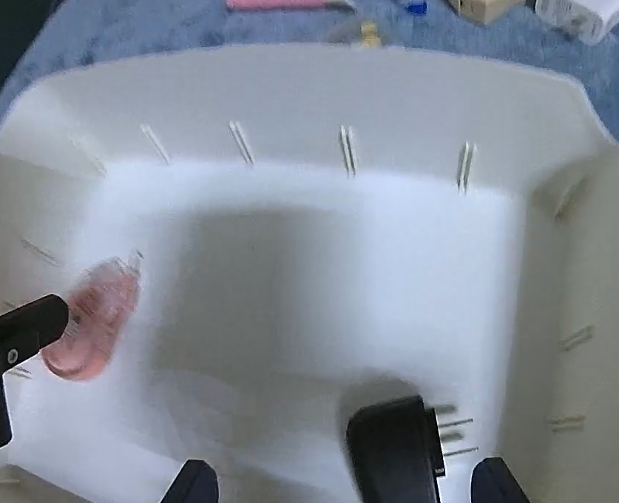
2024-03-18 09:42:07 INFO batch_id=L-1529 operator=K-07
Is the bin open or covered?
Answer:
Open at the top
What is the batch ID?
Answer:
The batch ID is L-1529.
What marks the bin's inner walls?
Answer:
Short, thin raised ridges are spaced along the inner walls.
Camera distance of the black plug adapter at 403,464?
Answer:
6.3in
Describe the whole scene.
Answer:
A white plastic bin sits on a blue surface, seen from above. Inside are a pinkish, partly clear object on the left and a black object with metal prongs near the bottom. A few other items lie beyond the bin's far edge, and dark gripper parts show at the left and bottom of the view.
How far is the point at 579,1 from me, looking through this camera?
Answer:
9.5in
